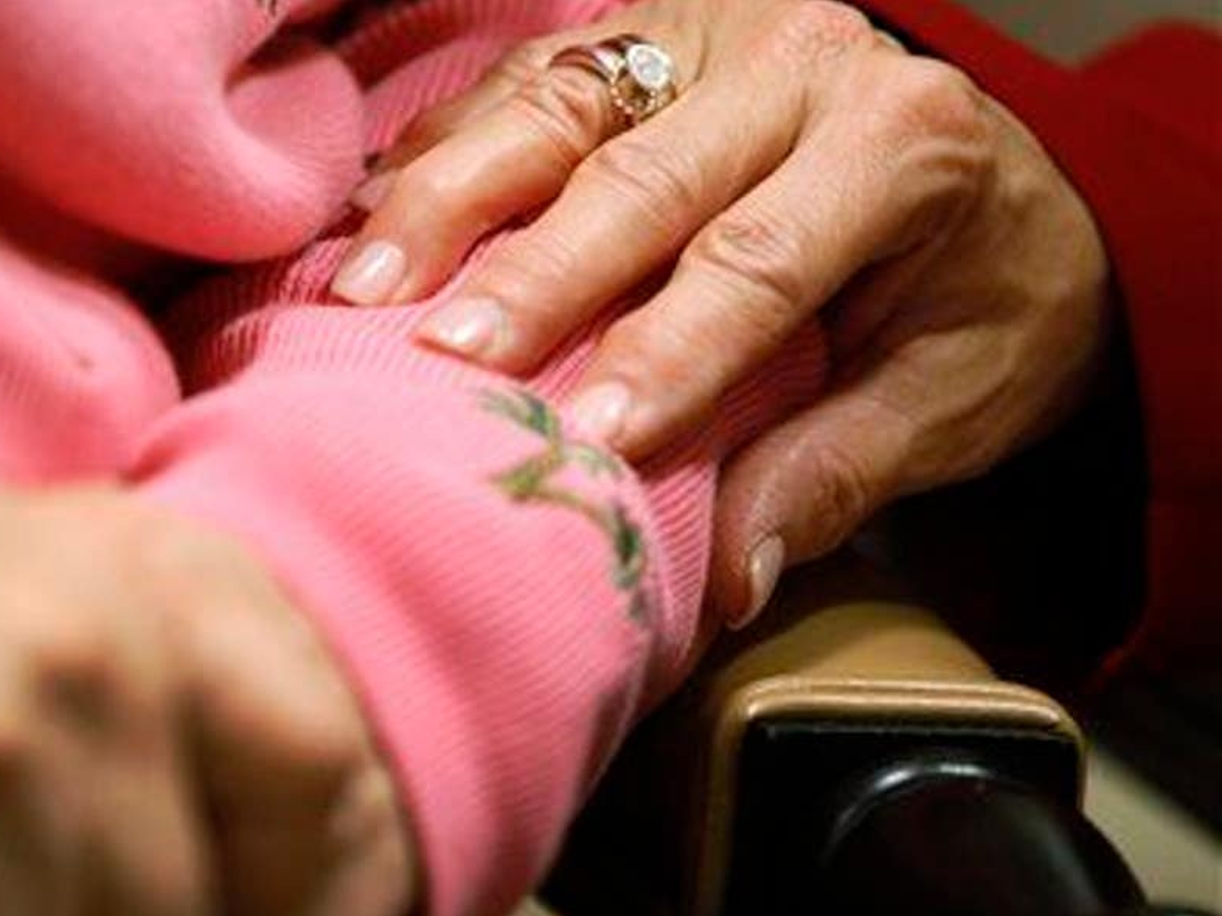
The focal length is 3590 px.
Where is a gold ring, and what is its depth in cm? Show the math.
Position in the image: (628, 73)
Edges: (558, 50), (676, 95)
Apparent size = √((676 − 558)² + (95 − 50)²) = 126 px
Actual size ≈ 2.0 cm
Depth = focal length × actual size / apparent size = 3590 × 2.0 / 126 = 57.0 cm
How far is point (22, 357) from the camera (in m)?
0.464
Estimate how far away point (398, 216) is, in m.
0.527
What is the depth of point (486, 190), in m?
0.535
